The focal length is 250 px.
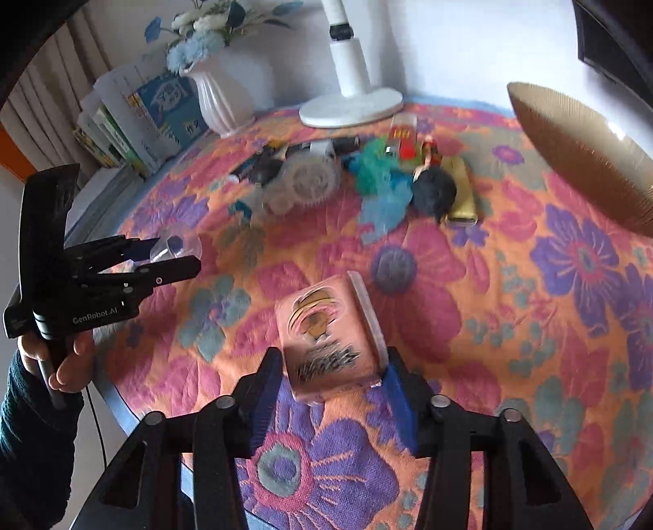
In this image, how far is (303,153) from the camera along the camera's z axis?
169mm

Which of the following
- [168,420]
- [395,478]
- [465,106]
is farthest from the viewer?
[465,106]

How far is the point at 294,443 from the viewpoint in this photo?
0.361ft

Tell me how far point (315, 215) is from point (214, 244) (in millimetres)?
95

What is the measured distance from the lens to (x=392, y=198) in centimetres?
16.0

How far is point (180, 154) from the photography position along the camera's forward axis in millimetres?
445

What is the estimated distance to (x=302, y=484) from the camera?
0.318ft

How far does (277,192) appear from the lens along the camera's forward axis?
0.18m

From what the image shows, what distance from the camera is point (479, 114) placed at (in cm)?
23.9

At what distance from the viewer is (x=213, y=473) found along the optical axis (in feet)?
0.14

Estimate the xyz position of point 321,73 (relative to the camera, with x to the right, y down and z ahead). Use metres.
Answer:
(-0.015, -0.408, 0.346)

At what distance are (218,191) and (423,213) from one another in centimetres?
22.7

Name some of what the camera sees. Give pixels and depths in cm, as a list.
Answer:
- gold lighter [461, 196]: 15.8 cm

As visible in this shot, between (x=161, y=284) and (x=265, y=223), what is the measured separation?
9.4 cm

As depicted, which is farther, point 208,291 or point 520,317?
point 208,291

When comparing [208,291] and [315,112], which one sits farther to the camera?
[315,112]

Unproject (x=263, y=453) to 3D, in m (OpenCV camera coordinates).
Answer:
(-0.034, 0.086, 0.109)

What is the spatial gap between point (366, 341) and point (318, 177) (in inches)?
5.15
